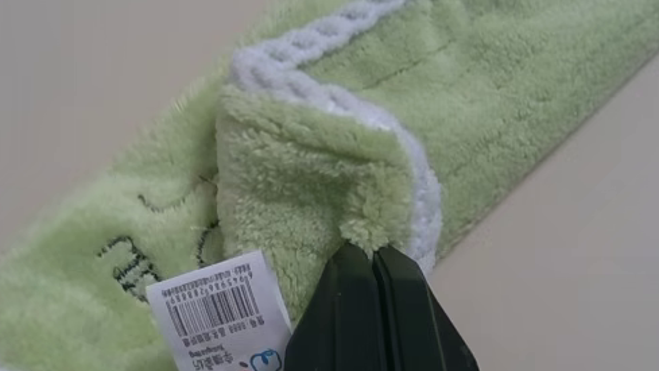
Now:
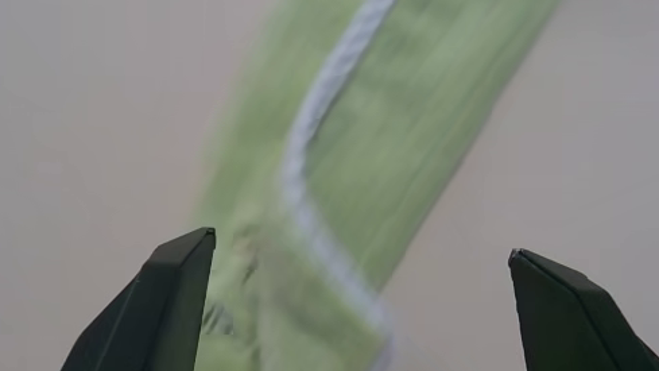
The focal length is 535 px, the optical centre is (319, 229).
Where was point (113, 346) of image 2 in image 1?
on the gripper
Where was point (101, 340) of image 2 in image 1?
on the gripper
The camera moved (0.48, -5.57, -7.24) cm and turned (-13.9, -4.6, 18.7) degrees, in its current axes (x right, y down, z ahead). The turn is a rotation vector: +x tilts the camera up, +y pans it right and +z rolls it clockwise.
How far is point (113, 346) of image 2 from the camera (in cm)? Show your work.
Match in image 1: it moves with the camera, so can't triangulate
Depth ≈ 8.1 cm
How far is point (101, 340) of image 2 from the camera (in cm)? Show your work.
Match in image 1: it moves with the camera, so can't triangulate
Depth ≈ 8.2 cm
